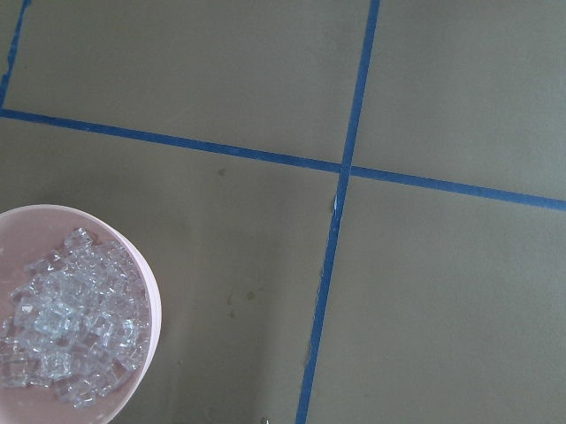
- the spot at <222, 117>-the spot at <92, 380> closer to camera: The spot at <92, 380>.
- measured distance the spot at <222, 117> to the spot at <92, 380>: 293 mm.
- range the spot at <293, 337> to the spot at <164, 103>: 290 mm.
